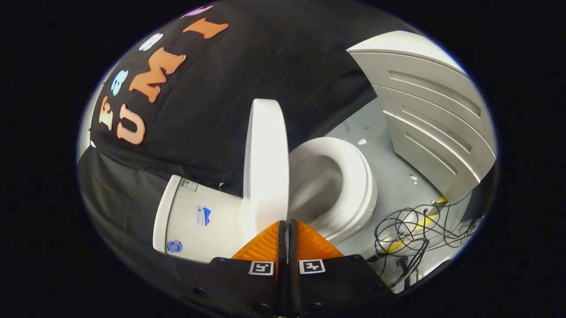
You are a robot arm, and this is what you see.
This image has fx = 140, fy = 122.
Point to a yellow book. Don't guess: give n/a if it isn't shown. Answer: n/a
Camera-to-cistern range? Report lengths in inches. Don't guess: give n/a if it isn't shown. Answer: The image puts the cistern at a depth of 15.8 inches.
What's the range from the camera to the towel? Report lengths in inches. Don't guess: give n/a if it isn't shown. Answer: n/a
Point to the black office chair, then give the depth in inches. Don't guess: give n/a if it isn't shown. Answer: n/a
